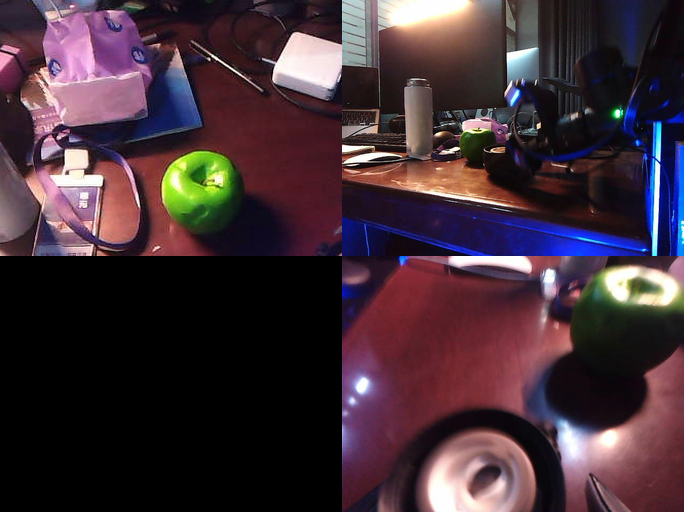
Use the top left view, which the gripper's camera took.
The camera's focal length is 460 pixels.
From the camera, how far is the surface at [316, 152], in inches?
Approximately 20.7 inches.
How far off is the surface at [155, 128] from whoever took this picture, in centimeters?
Around 56.3 centimeters.
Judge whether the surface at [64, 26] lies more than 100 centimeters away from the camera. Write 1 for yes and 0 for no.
0
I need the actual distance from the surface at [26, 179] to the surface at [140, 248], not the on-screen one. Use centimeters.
Around 15.8 centimeters.
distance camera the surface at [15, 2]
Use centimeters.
76.6 centimeters.
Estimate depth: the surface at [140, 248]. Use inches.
About 18.5 inches from the camera.
